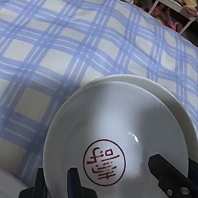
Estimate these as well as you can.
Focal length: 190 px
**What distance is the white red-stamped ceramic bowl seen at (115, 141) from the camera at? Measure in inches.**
6.2 in

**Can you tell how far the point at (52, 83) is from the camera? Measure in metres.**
0.194 m

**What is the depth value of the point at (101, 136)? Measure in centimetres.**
15.4 cm

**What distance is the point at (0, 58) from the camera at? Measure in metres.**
0.190 m

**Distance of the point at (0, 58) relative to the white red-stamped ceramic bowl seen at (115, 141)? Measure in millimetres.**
157 mm

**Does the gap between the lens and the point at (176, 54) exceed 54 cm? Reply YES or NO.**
NO

